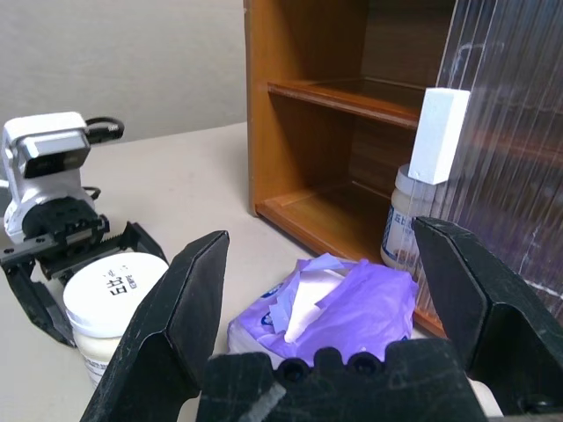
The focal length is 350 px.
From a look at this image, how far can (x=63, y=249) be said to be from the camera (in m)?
0.252

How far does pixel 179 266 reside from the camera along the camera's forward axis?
8.4 centimetres

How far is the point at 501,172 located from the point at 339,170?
29.1 cm

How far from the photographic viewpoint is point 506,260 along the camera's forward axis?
8.38 inches

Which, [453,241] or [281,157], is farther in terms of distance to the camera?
[281,157]

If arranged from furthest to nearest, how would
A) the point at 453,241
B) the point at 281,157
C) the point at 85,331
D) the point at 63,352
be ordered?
1. the point at 281,157
2. the point at 63,352
3. the point at 85,331
4. the point at 453,241

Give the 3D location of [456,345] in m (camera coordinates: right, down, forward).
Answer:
(0.041, 0.032, 0.079)

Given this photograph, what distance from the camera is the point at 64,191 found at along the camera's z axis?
10.61 inches

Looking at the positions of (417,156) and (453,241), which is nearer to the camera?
(453,241)

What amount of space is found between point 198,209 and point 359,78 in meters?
0.264

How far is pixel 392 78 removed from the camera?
0.411m

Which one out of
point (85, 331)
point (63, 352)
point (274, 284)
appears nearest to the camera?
point (85, 331)

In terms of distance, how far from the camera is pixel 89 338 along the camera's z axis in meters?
0.167

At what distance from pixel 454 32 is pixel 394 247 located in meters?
0.164

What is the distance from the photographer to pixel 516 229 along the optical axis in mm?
205

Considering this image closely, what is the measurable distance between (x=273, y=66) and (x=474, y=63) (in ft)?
0.686

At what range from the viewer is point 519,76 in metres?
0.190

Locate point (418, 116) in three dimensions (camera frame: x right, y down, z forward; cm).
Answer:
(10.4, -6.9, 25.7)

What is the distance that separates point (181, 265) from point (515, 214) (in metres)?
0.204

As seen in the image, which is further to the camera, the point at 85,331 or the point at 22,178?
the point at 22,178

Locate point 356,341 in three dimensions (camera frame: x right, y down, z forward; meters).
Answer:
(0.041, 0.071, 0.181)

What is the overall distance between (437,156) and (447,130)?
0.016m

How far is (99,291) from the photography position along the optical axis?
17.2cm
